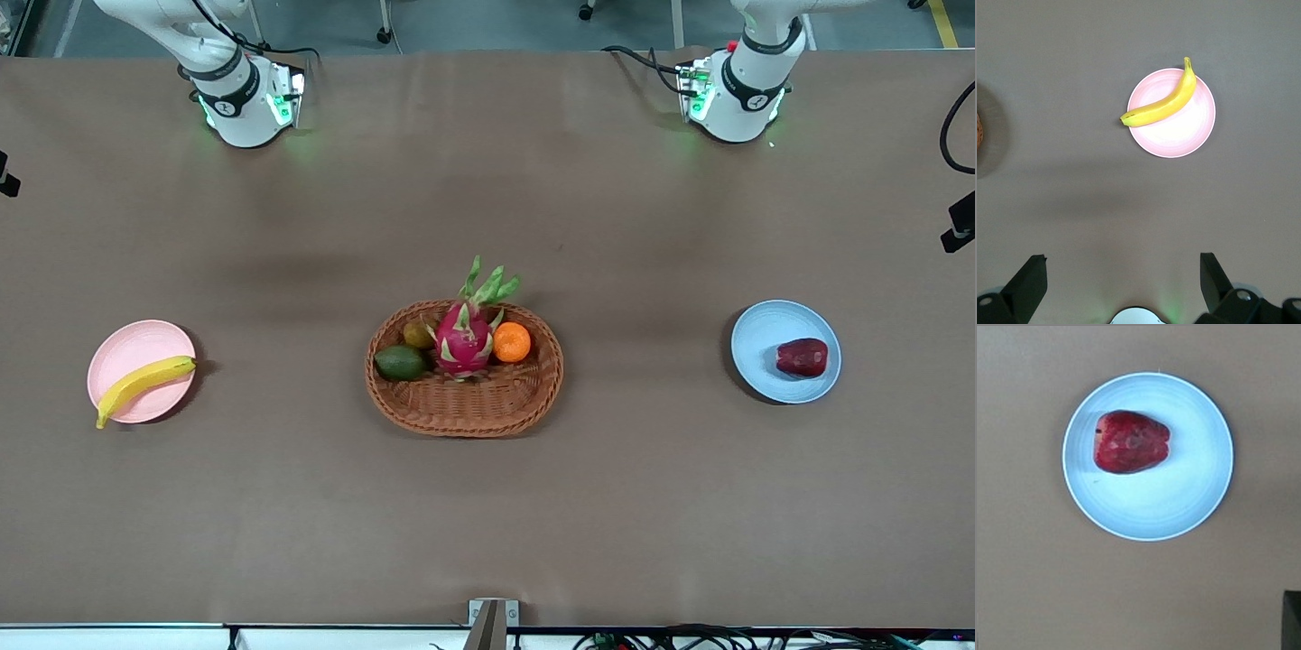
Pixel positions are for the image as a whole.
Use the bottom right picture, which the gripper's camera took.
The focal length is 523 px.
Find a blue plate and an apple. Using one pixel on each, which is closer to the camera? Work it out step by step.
Blue plate: at (1178, 501), depth ≈ 62.6 cm
Apple: at (1132, 441), depth ≈ 56.6 cm
Comparison: 56.6 < 62.6
Closer: apple
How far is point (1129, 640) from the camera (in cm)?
65.2
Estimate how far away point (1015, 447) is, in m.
0.63
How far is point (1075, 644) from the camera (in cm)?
65.2
